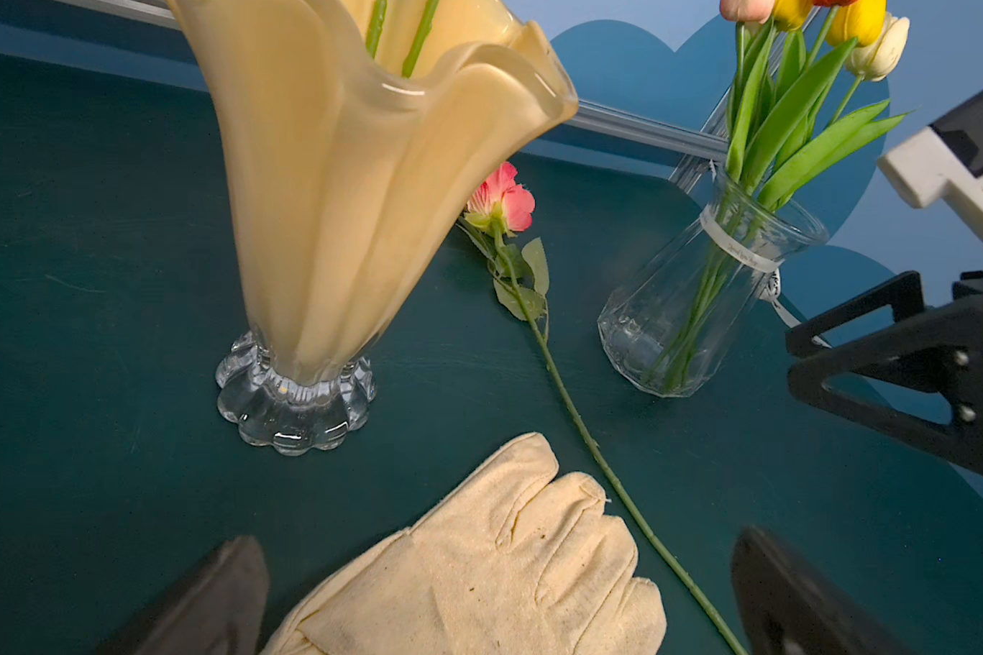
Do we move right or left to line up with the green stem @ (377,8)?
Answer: Left
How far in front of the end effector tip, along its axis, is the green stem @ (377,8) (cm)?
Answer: 17.6 centimetres
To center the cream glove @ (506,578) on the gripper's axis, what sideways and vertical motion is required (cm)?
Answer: 0.3 centimetres to the right / 16.9 centimetres down
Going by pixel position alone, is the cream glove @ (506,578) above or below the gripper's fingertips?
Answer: Below
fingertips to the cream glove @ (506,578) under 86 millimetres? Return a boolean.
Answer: False
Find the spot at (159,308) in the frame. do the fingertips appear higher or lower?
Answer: Lower
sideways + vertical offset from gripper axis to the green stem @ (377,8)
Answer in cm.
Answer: 5.5 centimetres to the left / 8.4 centimetres up
